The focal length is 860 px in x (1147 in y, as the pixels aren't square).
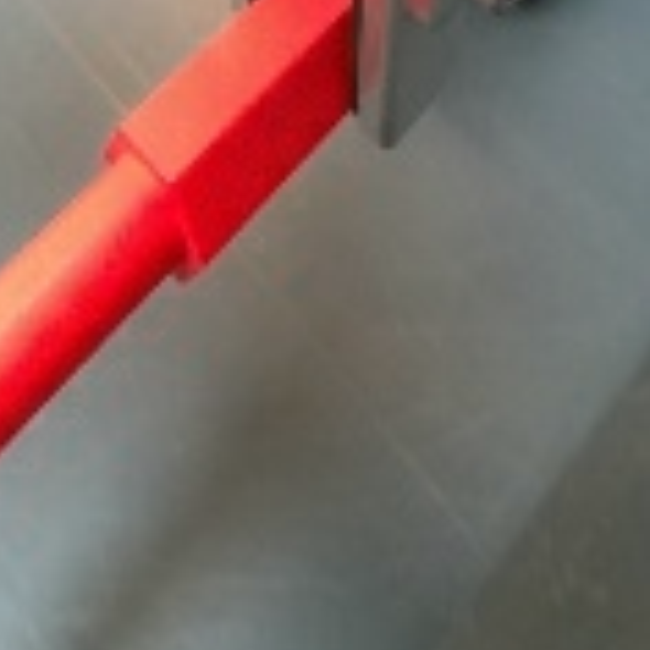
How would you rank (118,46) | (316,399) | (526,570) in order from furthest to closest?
(118,46)
(316,399)
(526,570)

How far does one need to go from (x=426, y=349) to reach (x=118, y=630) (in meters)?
0.077

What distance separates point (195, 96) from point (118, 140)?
13mm

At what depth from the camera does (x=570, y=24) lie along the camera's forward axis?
0.230m

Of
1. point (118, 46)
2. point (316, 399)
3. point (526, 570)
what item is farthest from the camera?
point (118, 46)

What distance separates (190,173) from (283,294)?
6.7 centimetres

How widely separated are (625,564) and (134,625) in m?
0.088

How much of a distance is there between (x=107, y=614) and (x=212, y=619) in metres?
0.020

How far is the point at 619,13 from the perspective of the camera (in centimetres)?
23.2

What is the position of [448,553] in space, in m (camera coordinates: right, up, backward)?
(0.024, -0.033, -0.174)

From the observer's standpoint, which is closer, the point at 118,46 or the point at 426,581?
the point at 426,581

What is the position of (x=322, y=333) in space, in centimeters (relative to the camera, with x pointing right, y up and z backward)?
(-0.1, -0.1, -19.1)

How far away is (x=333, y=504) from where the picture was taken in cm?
17.7

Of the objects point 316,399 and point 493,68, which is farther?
point 493,68

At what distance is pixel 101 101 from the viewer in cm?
21.4

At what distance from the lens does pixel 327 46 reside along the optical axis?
14.0 centimetres

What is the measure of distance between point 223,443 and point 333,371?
2.6 centimetres

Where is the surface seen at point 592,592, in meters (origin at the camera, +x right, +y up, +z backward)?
(0.044, -0.032, -0.146)

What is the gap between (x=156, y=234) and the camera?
0.131m

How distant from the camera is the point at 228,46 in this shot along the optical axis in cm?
13.7

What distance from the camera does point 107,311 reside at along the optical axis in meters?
0.131

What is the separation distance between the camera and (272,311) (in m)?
0.193

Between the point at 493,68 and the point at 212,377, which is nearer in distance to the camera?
the point at 212,377
